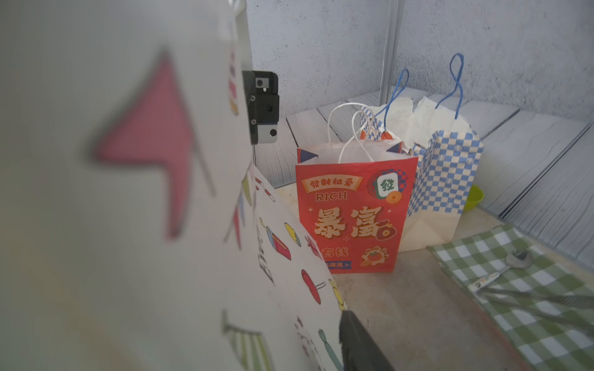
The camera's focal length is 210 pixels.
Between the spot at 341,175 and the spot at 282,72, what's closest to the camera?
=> The spot at 341,175, I think.
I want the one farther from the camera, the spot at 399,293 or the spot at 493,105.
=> That would be the spot at 493,105.
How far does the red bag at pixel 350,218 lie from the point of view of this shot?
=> Its depth is about 16 in.
